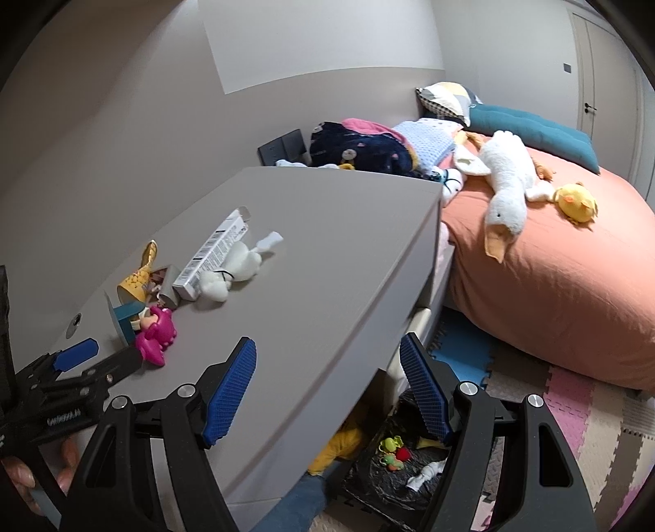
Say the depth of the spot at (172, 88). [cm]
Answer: around 35.0 centimeters
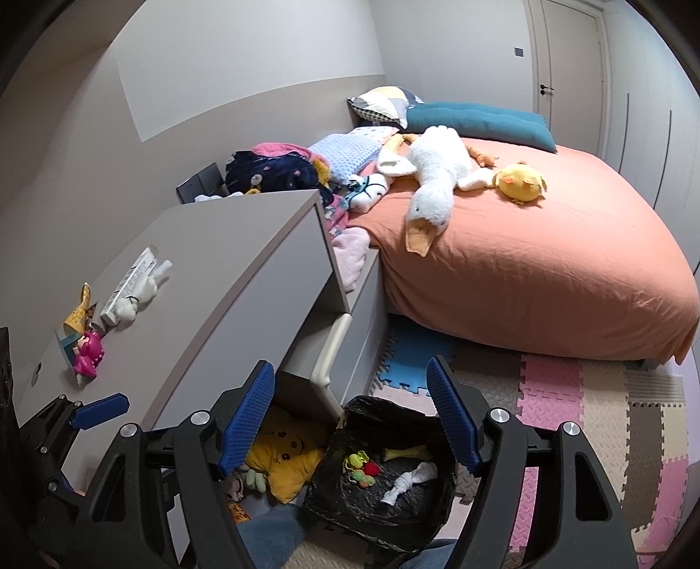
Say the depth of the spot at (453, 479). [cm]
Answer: around 49.5 centimeters
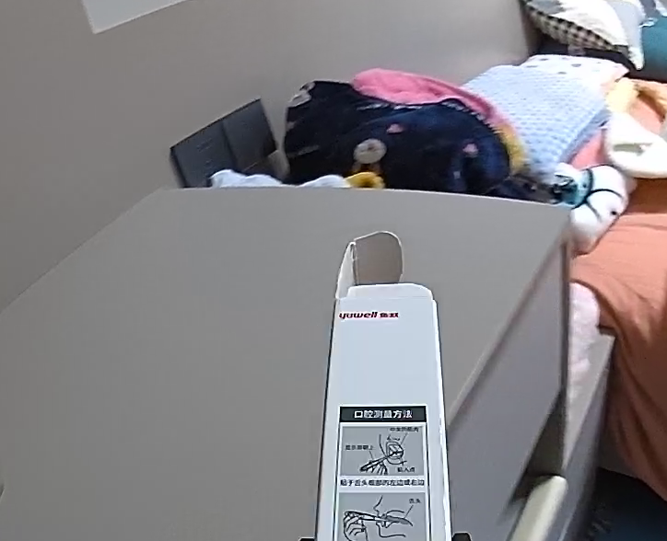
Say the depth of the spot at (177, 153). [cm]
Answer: around 69.9 centimeters
